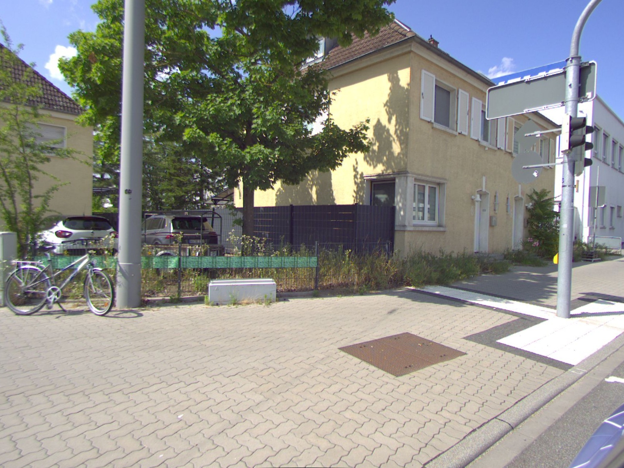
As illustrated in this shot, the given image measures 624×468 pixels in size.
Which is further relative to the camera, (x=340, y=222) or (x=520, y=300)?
(x=340, y=222)

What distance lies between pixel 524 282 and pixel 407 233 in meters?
3.03

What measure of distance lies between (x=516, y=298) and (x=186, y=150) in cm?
788

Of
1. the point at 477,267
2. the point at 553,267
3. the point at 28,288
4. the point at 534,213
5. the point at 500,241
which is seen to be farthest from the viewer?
the point at 534,213

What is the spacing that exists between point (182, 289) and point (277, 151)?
315 cm

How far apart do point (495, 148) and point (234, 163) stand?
9996 mm

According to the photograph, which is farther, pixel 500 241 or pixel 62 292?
pixel 500 241

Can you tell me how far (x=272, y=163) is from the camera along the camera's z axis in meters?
8.33

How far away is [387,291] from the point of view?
25.7 feet

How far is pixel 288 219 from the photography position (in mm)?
11677

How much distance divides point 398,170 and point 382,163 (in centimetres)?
63

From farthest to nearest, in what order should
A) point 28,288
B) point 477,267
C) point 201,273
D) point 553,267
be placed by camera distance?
1. point 553,267
2. point 477,267
3. point 201,273
4. point 28,288

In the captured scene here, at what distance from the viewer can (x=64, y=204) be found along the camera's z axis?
18501 mm

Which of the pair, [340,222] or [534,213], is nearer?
[340,222]

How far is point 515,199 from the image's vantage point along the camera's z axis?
1566 cm

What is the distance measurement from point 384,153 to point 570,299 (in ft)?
18.5

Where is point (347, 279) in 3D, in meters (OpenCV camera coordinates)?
(0.71, 0.88, 7.85)

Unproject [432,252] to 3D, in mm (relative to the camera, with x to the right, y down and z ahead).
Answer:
(3482, 518, 11289)

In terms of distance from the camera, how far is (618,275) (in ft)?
37.9

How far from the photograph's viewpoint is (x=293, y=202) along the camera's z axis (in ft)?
45.9

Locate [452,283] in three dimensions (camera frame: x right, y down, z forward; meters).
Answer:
(3.25, 1.10, 9.02)

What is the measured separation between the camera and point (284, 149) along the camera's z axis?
25.6 feet

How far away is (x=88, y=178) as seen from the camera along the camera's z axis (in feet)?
145
